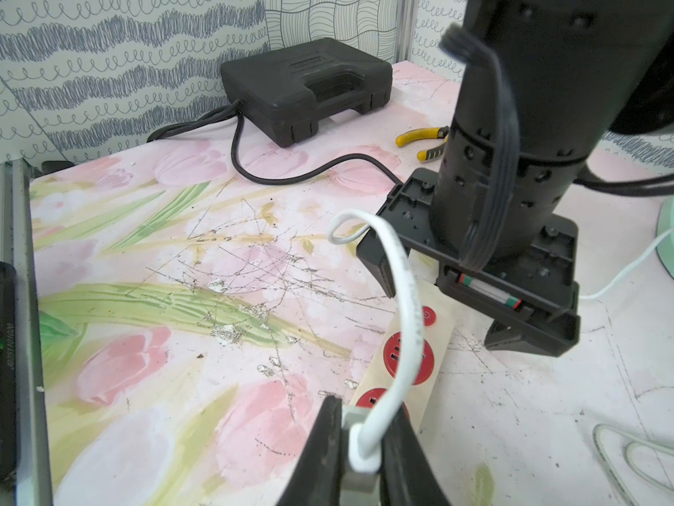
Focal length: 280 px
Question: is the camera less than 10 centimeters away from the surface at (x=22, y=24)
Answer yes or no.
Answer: no

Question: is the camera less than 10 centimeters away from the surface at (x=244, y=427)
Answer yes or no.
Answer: no

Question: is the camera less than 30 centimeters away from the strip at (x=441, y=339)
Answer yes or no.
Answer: yes

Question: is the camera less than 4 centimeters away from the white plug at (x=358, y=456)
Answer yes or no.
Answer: no

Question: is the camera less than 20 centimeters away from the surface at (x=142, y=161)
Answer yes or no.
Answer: no

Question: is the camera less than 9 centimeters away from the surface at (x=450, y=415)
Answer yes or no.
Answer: no

